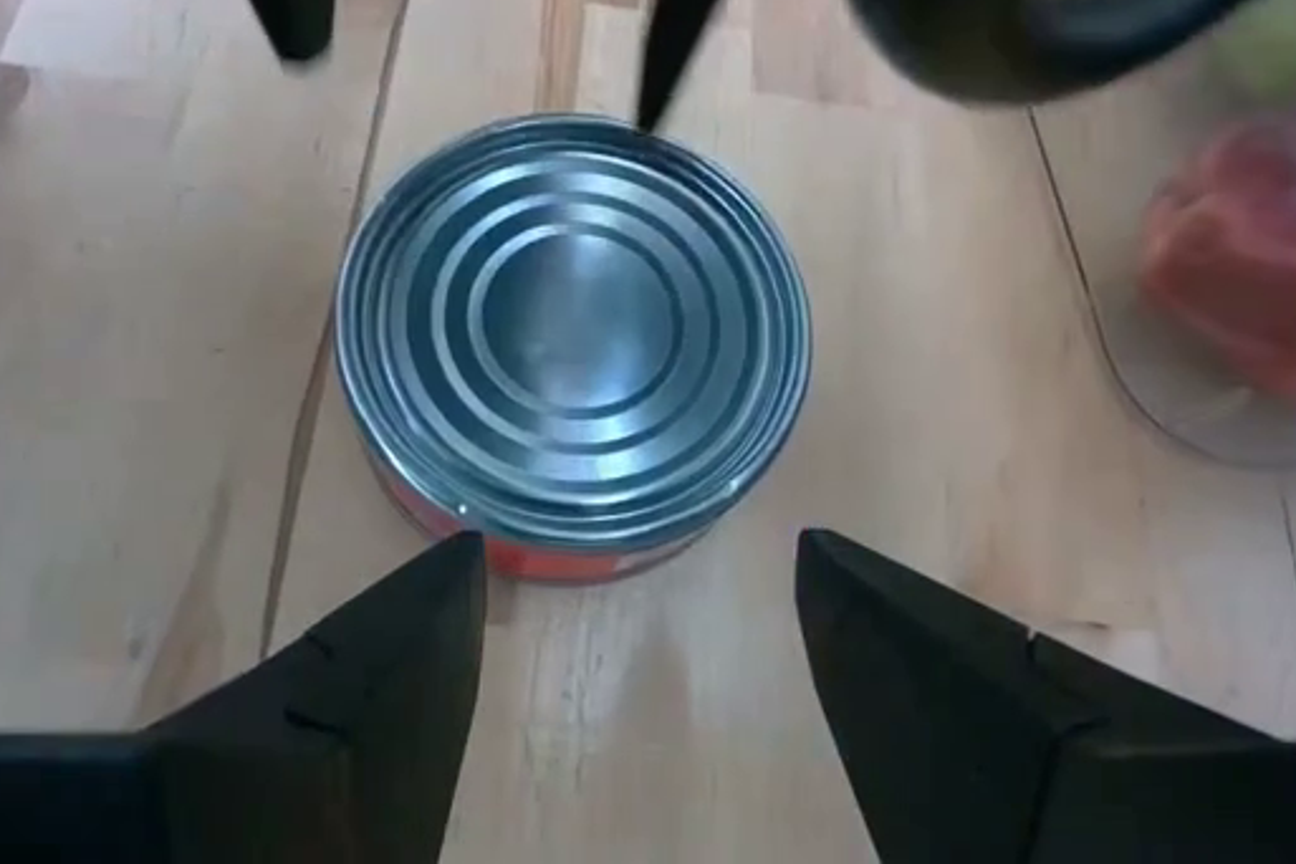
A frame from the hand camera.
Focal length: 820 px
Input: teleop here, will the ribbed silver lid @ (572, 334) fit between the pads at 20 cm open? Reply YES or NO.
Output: YES
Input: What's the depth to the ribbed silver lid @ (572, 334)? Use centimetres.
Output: Roughly 13.6 cm.
